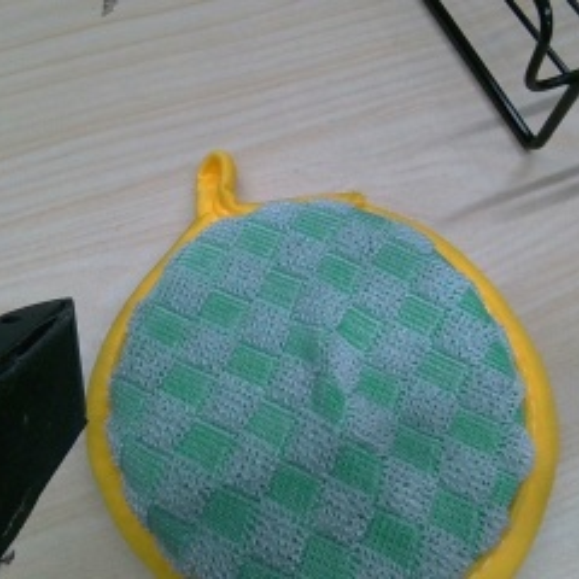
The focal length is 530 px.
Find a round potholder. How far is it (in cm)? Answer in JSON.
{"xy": [322, 428], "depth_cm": 12.3}
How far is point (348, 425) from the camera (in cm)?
12.3
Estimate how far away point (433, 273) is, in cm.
13.9
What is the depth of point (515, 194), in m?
0.183
